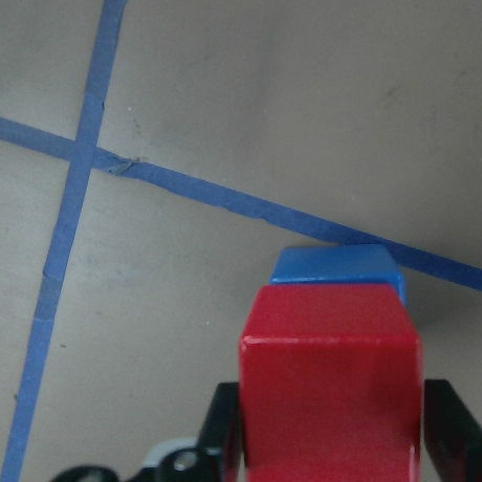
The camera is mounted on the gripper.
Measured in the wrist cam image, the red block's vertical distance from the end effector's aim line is 2.7 cm up.
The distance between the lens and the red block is 13.4 cm.
